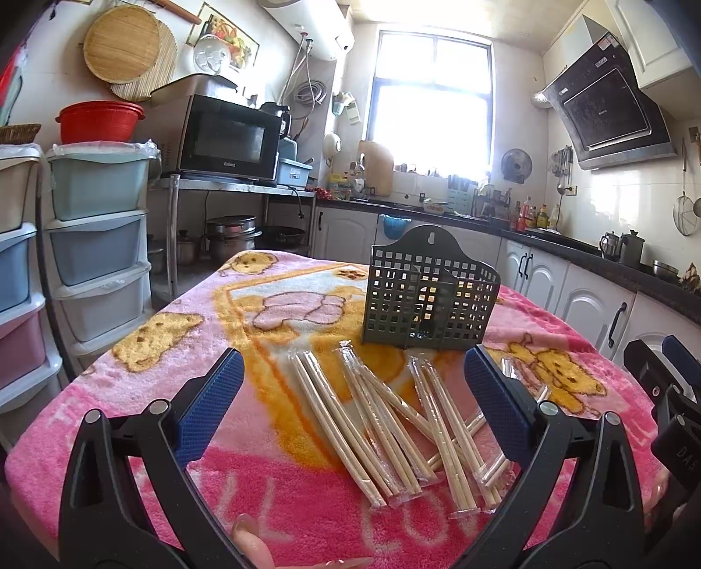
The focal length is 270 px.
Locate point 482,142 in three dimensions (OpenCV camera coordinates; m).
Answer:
(1.173, -1.214, 1.957)

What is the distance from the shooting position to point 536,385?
0.877ft

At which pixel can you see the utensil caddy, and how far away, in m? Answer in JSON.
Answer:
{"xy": [432, 298], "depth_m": 0.346}

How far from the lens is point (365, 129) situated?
2.09m

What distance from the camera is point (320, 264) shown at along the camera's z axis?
2.413ft

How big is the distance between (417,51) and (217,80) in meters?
2.28

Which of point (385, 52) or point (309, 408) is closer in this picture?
point (309, 408)

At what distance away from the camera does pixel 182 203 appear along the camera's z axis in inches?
41.61

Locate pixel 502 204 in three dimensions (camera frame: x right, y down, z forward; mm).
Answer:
(1218, -597, 1855)

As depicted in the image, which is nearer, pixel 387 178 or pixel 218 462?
pixel 218 462

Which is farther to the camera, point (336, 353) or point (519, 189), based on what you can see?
point (519, 189)

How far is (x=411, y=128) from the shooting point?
2.08 metres

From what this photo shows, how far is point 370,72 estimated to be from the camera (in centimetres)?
193.2

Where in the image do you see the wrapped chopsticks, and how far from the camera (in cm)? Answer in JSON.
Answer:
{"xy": [386, 424], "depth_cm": 20.7}

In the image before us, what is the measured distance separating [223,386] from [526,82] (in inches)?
115.77

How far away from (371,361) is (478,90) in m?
2.67

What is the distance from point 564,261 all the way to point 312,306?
3.086 feet

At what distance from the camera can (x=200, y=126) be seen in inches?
25.38

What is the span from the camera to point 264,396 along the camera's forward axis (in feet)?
0.74
